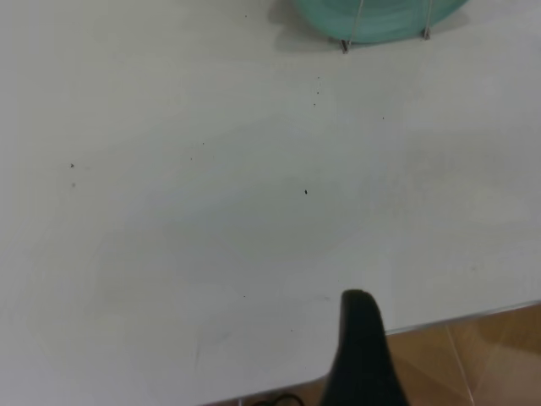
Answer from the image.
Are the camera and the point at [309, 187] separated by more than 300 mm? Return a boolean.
True
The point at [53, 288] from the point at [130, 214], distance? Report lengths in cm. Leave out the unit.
8.1
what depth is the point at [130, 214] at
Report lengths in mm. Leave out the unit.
429
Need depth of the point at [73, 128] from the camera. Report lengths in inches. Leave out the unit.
18.6
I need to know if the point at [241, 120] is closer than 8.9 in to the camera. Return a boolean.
False
